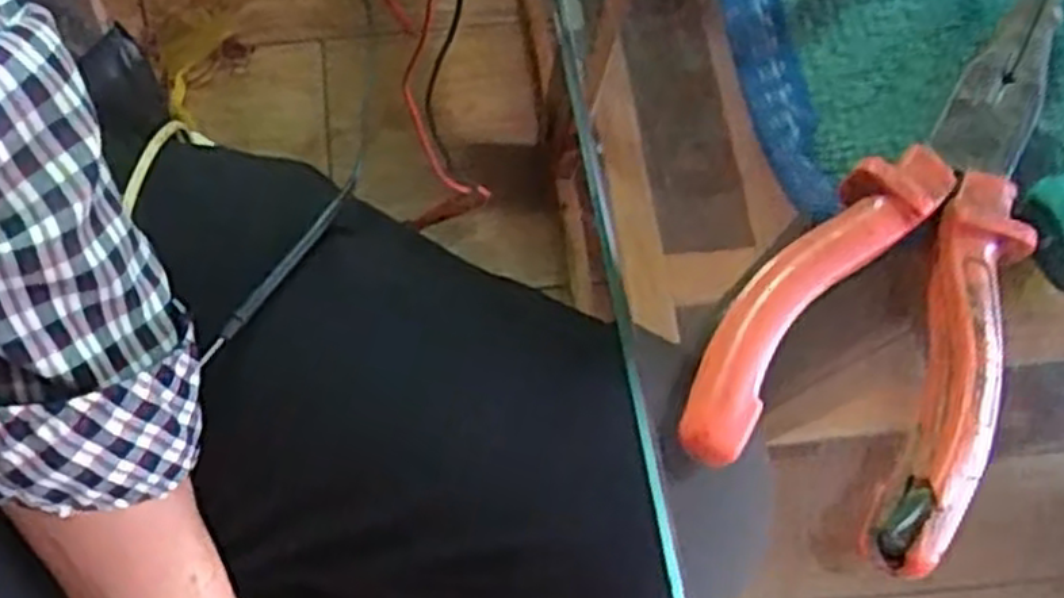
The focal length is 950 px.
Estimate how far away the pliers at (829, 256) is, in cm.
19.9
